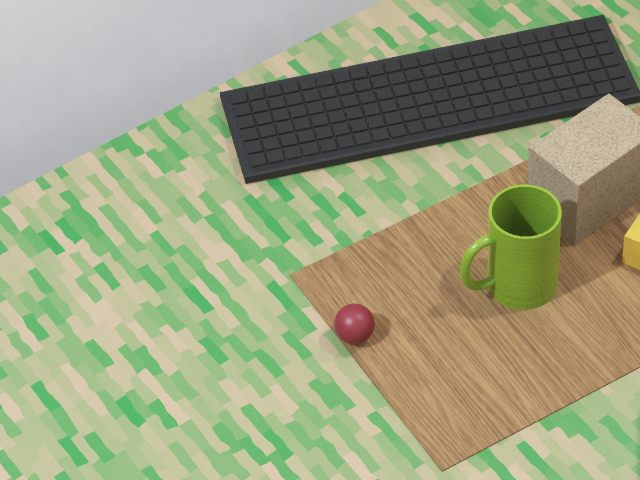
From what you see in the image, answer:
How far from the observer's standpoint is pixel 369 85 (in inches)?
93.70

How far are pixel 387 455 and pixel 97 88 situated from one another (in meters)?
0.614

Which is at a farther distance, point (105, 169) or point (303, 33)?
point (303, 33)

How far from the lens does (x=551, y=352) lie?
215.1cm

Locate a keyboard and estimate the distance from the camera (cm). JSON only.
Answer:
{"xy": [425, 98], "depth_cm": 236.3}

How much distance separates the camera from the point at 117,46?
2.436 m

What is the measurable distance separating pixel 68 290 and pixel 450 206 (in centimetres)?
40.1

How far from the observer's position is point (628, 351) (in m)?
2.147

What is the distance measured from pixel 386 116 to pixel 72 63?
352mm

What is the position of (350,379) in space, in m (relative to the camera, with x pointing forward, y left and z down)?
(2.144, -0.030, 0.135)

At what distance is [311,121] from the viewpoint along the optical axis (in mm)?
2353

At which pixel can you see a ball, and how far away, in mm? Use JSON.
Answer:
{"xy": [354, 323], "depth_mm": 2140}

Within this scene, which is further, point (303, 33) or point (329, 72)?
point (303, 33)

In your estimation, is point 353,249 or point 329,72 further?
point 329,72

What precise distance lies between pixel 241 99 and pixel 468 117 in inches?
9.64

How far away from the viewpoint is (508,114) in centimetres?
234.5

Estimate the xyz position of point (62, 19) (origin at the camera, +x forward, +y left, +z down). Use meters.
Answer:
(2.360, 0.275, -0.235)

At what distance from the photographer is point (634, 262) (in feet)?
7.250

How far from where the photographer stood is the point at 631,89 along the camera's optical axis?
2362 mm
